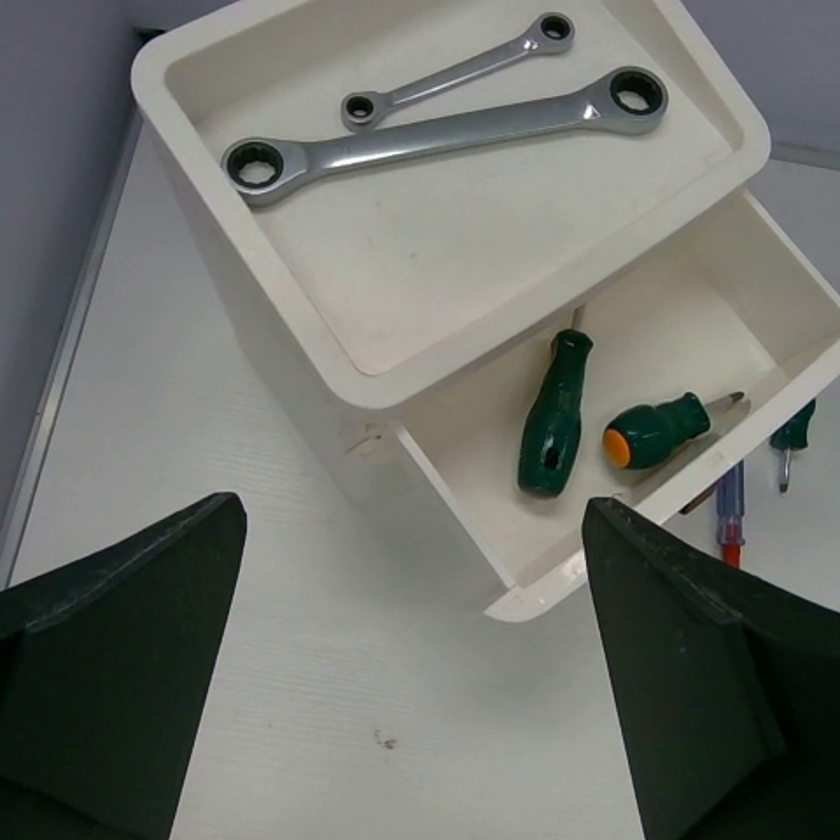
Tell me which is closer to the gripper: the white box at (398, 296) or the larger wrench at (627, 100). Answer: white box
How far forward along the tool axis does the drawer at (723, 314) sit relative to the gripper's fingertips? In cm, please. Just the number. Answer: 24.3
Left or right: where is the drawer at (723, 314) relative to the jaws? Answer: right
